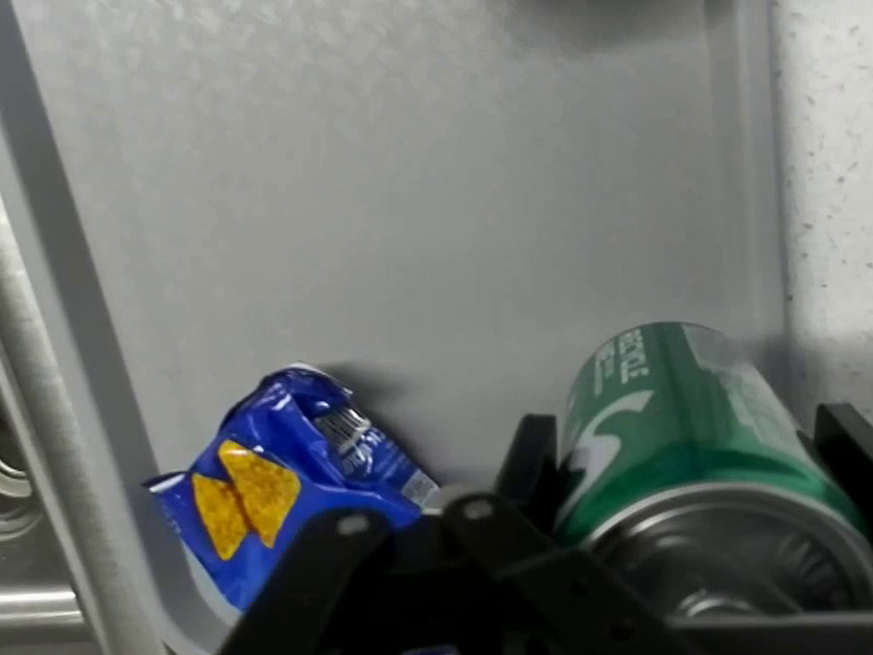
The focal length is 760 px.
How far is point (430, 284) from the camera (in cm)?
31.1
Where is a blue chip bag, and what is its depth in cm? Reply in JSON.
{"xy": [298, 461], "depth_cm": 29.5}
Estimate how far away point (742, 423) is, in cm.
14.0
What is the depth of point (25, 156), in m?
0.307
